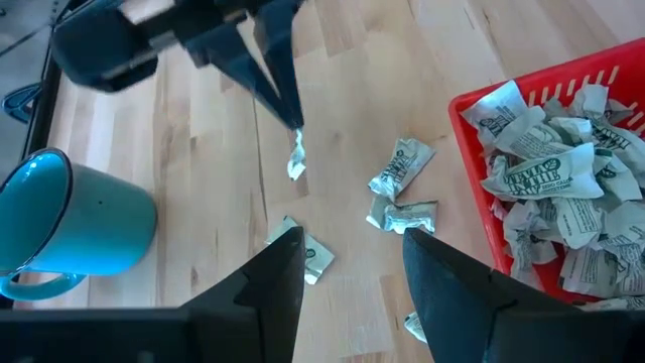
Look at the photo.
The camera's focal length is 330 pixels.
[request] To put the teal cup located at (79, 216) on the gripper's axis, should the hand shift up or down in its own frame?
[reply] down
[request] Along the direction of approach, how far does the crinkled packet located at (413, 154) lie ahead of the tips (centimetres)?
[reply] 15.0 cm
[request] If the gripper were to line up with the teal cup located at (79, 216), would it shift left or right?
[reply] left
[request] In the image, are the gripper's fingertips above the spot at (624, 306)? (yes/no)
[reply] yes
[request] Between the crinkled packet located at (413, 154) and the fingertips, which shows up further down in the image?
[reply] the fingertips
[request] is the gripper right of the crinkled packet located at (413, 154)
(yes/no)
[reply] no
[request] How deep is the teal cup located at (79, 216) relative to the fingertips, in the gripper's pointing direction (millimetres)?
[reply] 145 mm
